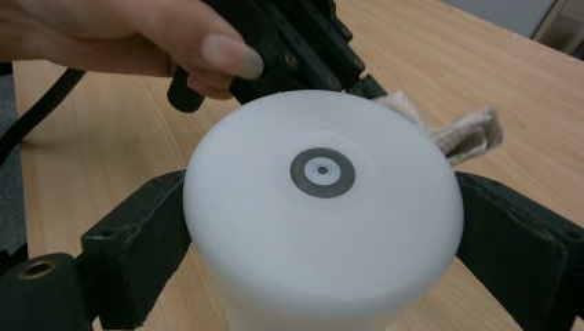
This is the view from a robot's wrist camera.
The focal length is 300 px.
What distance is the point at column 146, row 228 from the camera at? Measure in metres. 0.066 metres
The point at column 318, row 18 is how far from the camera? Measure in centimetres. 15.0 centimetres
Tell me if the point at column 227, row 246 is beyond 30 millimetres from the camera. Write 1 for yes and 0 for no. 1
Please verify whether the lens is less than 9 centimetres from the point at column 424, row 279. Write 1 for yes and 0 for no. 1
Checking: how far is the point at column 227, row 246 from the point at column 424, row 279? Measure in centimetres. 4.3 centimetres
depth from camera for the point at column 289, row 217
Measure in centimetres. 7.0 centimetres
